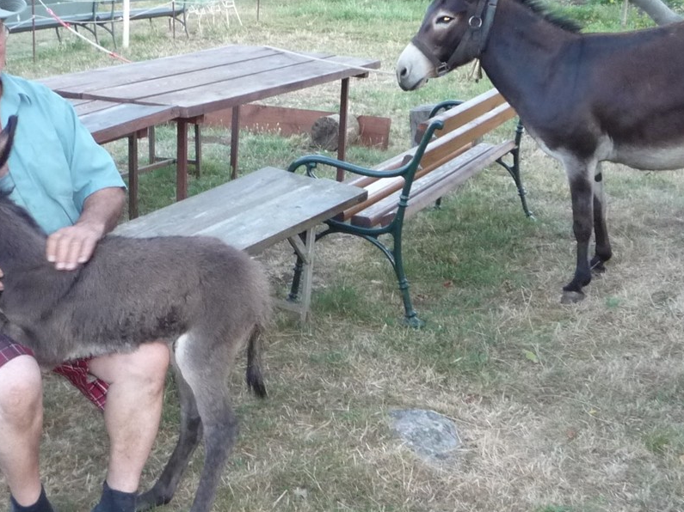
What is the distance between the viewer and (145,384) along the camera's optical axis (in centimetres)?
277

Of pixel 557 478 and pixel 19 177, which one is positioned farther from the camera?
pixel 557 478

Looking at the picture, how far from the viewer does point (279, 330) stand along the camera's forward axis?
4.54m

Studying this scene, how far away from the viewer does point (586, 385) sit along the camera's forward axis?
165 inches

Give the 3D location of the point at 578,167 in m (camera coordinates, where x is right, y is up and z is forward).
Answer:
(1.28, 0.48, 4.96)

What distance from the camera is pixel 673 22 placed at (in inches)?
214

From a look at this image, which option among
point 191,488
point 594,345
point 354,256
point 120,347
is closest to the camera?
point 120,347

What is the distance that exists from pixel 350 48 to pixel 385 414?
26.8 ft

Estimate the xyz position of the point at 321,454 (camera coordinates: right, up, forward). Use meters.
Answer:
(-0.08, -0.76, 3.53)

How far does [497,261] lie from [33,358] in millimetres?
3415

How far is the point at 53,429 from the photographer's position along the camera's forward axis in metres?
3.64

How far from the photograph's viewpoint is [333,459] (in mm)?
3489

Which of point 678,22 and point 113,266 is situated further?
point 678,22

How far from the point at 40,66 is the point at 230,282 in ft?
26.1

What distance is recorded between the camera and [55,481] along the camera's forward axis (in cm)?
330

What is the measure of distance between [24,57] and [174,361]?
8.73 meters

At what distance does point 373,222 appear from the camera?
4551mm

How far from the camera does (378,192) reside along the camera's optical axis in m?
4.85

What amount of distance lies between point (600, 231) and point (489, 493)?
2396 mm

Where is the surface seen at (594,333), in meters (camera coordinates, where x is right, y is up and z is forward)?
(1.29, -0.39, 4.71)

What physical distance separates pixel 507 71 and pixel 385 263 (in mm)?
1305

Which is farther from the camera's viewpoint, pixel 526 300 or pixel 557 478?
pixel 526 300

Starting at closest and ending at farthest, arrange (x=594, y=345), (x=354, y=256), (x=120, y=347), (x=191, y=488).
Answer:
(x=120, y=347), (x=191, y=488), (x=594, y=345), (x=354, y=256)
